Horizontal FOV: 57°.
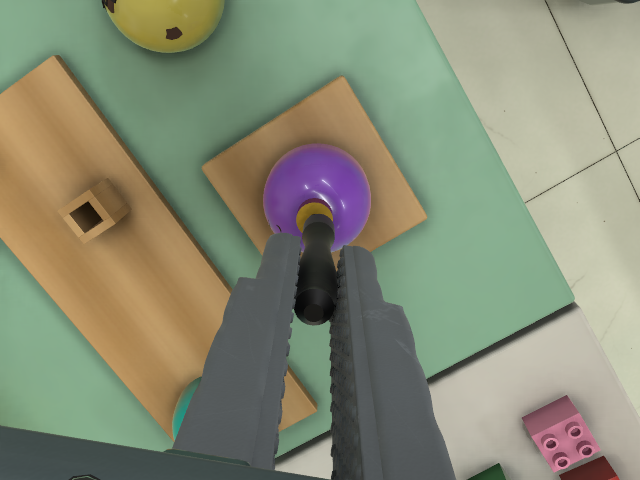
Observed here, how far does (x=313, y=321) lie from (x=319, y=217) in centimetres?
7.9

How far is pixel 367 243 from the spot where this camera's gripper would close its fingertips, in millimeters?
122

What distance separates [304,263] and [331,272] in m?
0.010

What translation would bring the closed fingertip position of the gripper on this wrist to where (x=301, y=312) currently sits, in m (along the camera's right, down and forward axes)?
(-0.004, 0.011, -0.031)

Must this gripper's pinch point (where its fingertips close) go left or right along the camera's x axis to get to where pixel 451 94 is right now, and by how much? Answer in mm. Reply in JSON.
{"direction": "right", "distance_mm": 71}

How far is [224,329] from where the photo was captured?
0.131m

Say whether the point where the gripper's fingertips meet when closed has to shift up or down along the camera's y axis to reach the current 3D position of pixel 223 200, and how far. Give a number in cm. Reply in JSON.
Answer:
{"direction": "up", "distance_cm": 3.3}

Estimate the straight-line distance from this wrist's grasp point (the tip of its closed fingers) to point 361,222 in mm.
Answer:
89

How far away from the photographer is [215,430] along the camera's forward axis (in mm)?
97

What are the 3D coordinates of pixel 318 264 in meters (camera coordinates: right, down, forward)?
(-0.001, 0.008, 0.194)

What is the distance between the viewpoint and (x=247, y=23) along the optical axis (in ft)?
0.981

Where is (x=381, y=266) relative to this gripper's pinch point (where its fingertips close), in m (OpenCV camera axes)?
(0.037, 0.004, 0.133)

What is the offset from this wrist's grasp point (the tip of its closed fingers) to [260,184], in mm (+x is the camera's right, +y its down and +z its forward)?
(-31, -41, 108)

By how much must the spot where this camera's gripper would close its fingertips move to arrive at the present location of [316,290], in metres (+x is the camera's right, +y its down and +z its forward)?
(0.000, 0.004, -0.031)

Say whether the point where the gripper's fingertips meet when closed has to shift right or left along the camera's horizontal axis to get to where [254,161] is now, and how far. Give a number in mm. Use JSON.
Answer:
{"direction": "left", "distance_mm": 33}

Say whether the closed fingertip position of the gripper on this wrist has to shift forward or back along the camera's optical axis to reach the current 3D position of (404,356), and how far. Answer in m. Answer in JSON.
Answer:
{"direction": "back", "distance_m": 0.073}

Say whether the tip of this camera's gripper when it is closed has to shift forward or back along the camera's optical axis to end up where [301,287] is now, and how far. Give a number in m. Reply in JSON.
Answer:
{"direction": "back", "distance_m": 0.025}

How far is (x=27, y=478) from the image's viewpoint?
0.220ft

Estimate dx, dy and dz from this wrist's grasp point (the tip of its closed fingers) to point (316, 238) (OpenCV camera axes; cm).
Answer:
(0.0, -1.2, 1.9)
